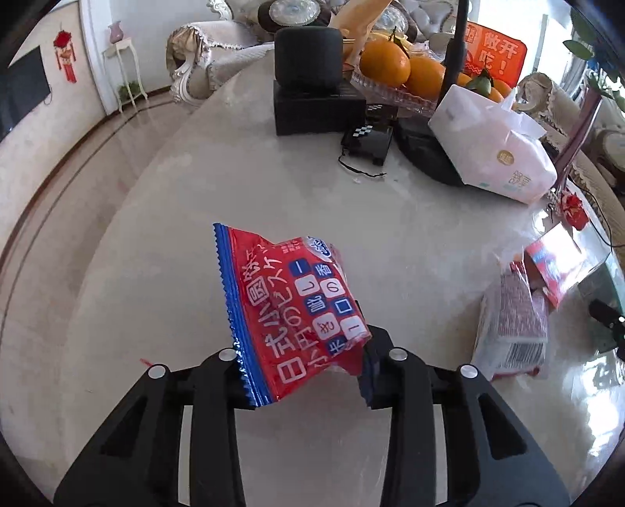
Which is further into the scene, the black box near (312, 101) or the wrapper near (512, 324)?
The black box

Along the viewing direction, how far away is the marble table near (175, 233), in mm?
About 159 millimeters

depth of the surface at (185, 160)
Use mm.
About 215 millimeters

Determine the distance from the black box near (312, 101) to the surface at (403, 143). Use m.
About 0.102 meters

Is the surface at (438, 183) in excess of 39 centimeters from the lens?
Nope

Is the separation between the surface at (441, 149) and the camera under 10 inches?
Yep

